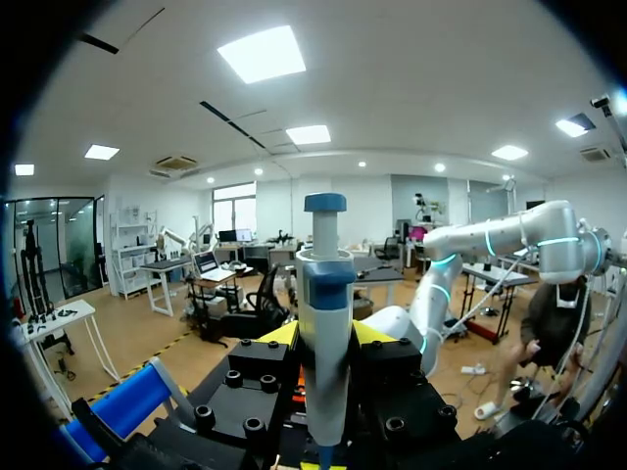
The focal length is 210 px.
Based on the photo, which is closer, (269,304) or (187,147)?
(269,304)

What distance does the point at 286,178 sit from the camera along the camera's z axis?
17.323 feet

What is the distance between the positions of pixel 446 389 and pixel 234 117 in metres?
3.546

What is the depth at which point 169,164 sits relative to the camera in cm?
299.8

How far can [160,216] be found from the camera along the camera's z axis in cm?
385.4

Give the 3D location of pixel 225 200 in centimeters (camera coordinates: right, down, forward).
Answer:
(-282.6, -130.0, 542.0)

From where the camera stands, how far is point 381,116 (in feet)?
7.353

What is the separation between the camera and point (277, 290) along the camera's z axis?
3.591 m

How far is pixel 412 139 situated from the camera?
2.930 m

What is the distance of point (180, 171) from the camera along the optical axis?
12.062ft

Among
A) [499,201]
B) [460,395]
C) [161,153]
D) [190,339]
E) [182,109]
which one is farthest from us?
[499,201]

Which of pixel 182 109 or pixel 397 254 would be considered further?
pixel 397 254

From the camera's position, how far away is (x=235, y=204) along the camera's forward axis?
542.6 cm

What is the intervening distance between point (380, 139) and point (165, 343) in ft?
13.862

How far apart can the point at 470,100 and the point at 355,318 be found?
9.495 feet

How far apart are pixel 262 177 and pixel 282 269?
351.2cm

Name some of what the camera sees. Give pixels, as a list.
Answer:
- pipette [324,280]

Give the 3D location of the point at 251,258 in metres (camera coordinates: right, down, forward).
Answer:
(-1.921, 0.332, 5.259)
